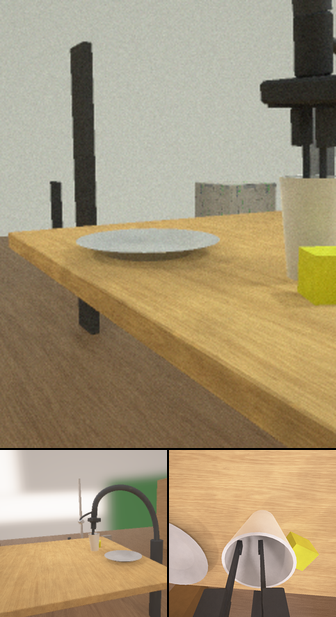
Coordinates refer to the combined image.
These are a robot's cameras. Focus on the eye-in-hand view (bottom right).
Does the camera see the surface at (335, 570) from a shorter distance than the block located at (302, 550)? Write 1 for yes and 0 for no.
0
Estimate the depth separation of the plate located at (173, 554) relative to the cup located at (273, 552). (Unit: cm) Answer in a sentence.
My estimate is 11.6cm.
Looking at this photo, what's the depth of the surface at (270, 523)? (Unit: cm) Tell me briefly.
About 11.5cm from the camera.
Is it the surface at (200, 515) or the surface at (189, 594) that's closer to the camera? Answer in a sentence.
Pretty sure it's the surface at (200, 515).
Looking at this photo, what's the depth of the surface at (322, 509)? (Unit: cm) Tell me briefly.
17.6cm, roughly.
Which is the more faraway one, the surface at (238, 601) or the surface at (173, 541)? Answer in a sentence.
The surface at (238, 601) lies farther out.
